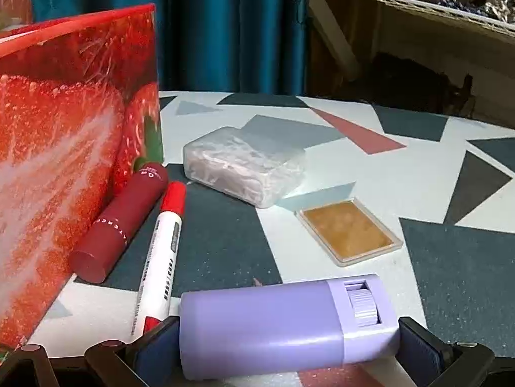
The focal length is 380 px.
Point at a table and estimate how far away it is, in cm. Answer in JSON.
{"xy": [484, 287], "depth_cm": 20.3}
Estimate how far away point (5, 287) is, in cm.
13.1
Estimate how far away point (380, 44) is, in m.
1.056
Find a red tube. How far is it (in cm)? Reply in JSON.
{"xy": [122, 224], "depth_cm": 20.2}
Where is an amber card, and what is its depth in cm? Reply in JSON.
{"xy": [350, 234], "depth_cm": 23.6}
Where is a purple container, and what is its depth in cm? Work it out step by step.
Location: (268, 332)
Edge pixels: (179, 338), (396, 317)
Size in the image = sqrt((396 - 179)^2 + (338 - 317)^2) = 218 px
True size ≈ 7.7 cm
Depth = focal length * true size / size in the image = 380 * 7.7 / 218 = 13.4 cm
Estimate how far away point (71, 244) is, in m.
0.184
